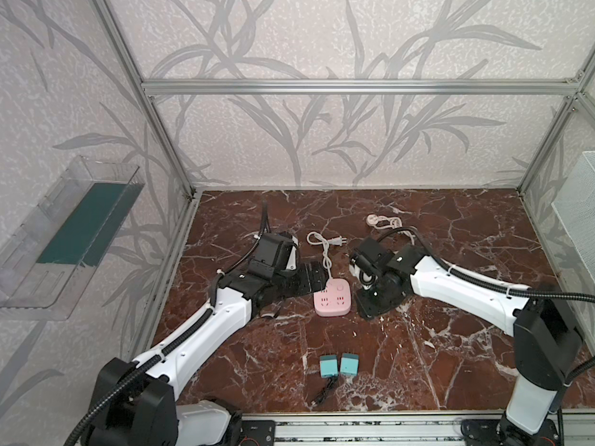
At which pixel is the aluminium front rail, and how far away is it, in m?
(594, 438), 0.769 m
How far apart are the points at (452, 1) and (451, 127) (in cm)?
36.1
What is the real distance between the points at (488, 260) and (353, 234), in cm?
41.5
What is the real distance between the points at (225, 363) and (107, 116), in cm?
67.2
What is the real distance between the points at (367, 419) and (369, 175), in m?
0.76
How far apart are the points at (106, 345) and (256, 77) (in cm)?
78.1
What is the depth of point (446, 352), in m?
0.88
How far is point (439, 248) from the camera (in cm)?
108.1
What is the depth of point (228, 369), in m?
0.85
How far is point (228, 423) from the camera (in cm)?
64.5
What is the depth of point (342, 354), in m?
0.85
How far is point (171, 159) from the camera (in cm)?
112.9
